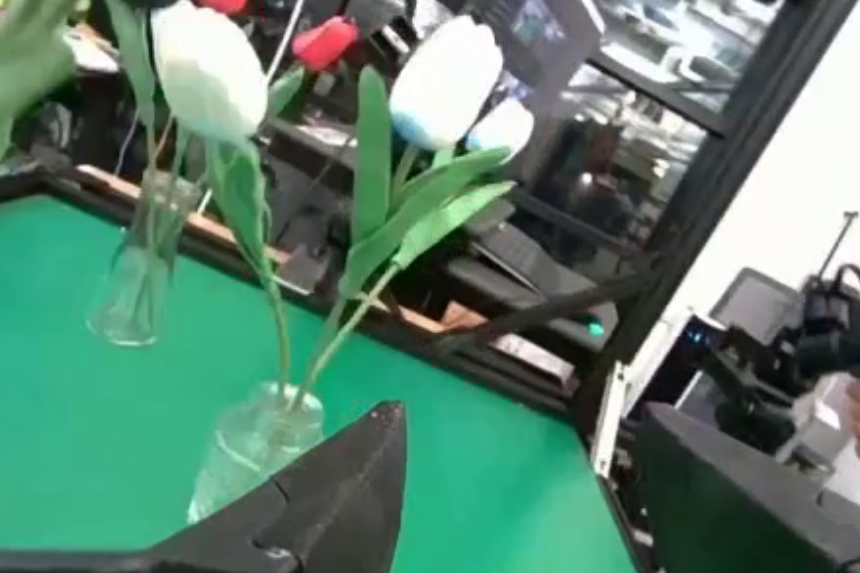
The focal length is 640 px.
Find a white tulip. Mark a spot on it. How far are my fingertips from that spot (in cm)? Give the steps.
Where the fingertips would meet: pixel (512, 430), depth: about 11.0 cm
White tulip: pixel (210, 71), depth: about 21.3 cm
Ahead = object depth - fingertip depth = 21.3 - 11.0 = 10.3 cm
Right of the fingertips: about -9.3 cm
Down from the fingertips: about -10.3 cm
Total distance = sqrt(ahead^2 + right^2 + down^2) = sqrt(10.3^2 + (-9.3)^2 + (-10.3)^2) = 17.3 cm
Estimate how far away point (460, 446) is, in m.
0.637
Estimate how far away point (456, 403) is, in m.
0.720
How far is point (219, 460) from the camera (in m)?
0.379
